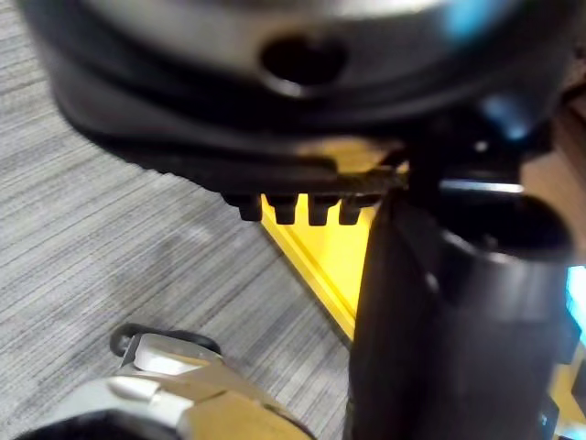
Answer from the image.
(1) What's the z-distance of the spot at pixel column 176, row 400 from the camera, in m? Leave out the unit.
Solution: 0.141
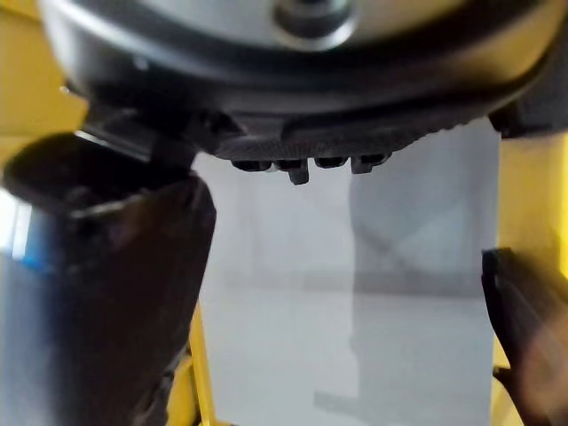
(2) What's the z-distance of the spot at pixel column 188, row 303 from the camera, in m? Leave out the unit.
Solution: 0.063
